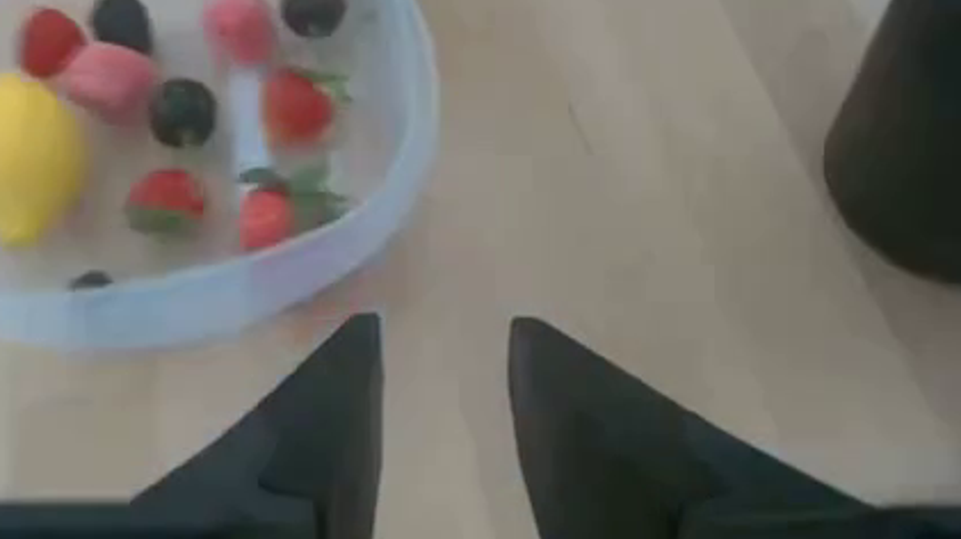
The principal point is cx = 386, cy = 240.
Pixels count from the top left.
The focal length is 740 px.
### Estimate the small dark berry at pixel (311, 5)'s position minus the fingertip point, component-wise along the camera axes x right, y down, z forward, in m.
(-0.039, -0.107, 0.172)

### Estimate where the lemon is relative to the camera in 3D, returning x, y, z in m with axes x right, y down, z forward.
(-0.120, -0.034, 0.237)

